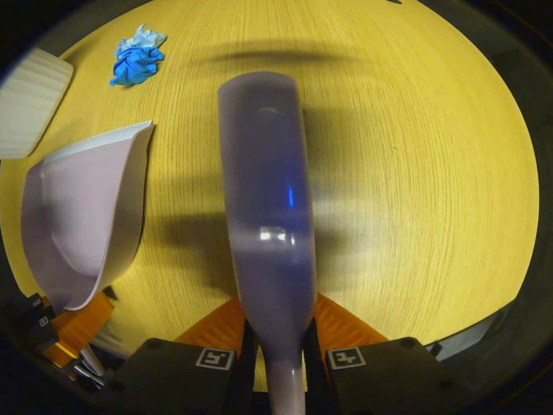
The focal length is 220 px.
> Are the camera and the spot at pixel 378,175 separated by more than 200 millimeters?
Nope.
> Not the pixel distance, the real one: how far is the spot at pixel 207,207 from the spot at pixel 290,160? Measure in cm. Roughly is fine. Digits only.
8
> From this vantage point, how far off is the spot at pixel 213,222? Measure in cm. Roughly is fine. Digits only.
14
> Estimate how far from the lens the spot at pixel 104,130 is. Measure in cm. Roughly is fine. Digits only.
14
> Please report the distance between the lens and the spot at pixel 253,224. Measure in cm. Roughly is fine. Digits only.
9
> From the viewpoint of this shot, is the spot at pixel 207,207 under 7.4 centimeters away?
Nope.
